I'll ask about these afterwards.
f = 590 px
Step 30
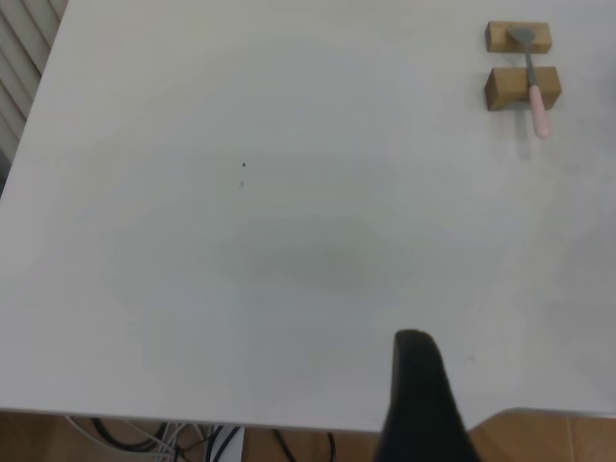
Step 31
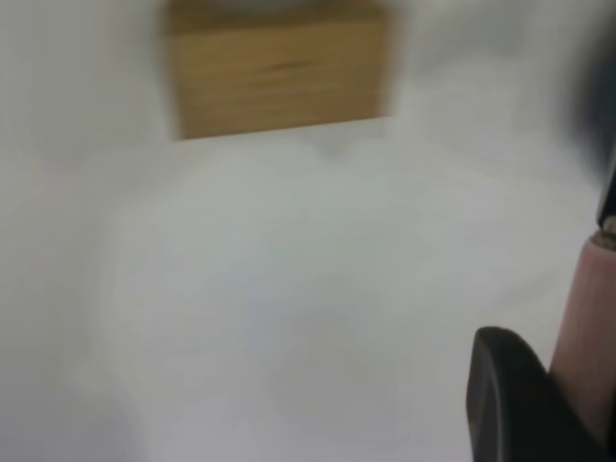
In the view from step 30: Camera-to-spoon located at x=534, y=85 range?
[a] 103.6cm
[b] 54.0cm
b
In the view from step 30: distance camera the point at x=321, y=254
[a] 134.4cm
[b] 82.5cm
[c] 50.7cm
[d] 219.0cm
c
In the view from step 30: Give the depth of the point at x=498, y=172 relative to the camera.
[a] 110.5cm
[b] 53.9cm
b
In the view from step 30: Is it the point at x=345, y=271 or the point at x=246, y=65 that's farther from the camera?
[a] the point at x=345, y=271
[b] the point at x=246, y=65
b
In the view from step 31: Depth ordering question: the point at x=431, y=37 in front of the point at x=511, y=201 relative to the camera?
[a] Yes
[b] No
a
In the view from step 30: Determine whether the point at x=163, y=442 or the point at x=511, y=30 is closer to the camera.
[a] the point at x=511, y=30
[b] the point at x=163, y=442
a
